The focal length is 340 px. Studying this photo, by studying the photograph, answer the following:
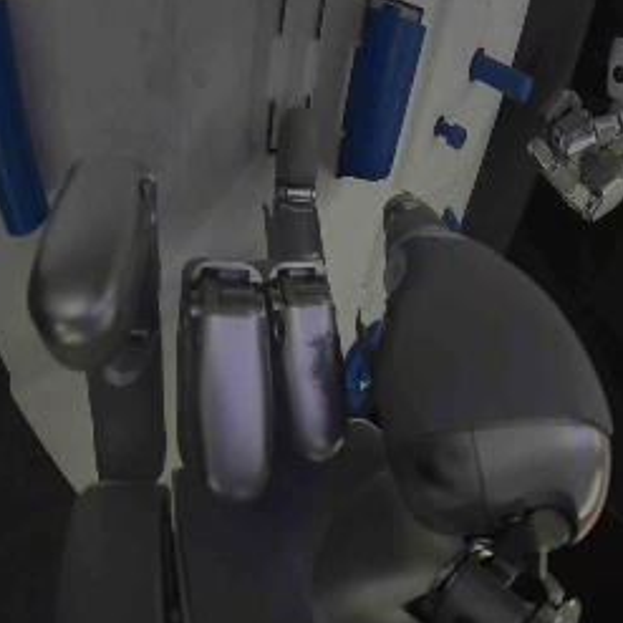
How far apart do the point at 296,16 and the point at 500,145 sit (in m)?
0.32

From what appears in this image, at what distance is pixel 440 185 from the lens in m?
0.25

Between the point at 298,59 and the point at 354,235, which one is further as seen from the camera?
the point at 354,235

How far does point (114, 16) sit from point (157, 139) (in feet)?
0.12

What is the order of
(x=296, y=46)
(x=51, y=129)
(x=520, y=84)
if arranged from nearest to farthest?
(x=51, y=129) < (x=296, y=46) < (x=520, y=84)

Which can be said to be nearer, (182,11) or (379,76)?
(182,11)

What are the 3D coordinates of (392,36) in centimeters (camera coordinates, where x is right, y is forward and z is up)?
(3.1, 11.0, 8.4)

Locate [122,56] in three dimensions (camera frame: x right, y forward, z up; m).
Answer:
(-0.060, 0.083, 0.059)

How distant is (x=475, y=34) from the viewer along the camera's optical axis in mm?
182

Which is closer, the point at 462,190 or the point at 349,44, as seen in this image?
the point at 349,44

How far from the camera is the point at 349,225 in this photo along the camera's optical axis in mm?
209

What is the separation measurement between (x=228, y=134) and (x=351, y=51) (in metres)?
0.06

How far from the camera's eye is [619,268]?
0.56m

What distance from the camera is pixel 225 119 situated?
118 millimetres

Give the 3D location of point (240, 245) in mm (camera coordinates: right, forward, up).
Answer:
(-33, 158, 24)

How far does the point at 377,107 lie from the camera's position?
0.413 feet

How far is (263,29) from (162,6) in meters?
0.04

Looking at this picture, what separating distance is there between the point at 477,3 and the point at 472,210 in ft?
0.72

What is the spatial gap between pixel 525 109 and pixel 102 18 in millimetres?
444

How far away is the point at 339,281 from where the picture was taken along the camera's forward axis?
0.24m

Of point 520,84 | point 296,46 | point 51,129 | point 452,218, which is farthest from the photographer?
point 452,218

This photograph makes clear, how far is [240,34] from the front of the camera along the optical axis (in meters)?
0.10

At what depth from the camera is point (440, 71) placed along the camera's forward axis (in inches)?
6.98
